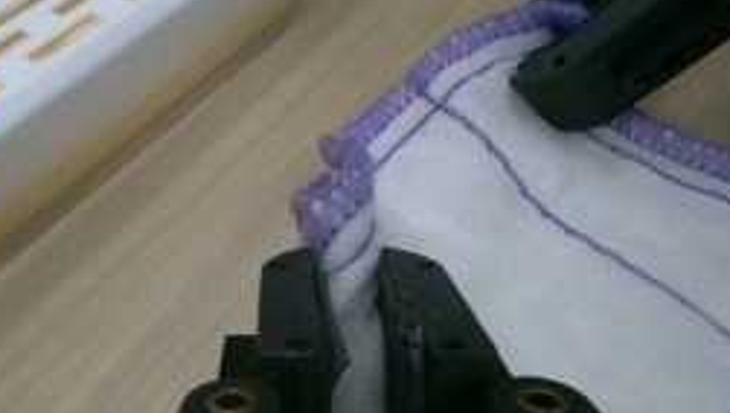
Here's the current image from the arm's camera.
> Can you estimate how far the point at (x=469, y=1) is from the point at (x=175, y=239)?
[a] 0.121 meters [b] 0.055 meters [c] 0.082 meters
a
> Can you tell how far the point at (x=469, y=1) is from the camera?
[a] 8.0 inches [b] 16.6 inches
a
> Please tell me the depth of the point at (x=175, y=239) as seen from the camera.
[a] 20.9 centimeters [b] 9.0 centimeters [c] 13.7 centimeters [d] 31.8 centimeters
c
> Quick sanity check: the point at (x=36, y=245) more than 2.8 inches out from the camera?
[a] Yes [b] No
a
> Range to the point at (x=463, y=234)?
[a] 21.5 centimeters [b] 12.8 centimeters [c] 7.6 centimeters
b
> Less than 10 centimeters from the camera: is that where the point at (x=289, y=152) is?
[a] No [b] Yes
a
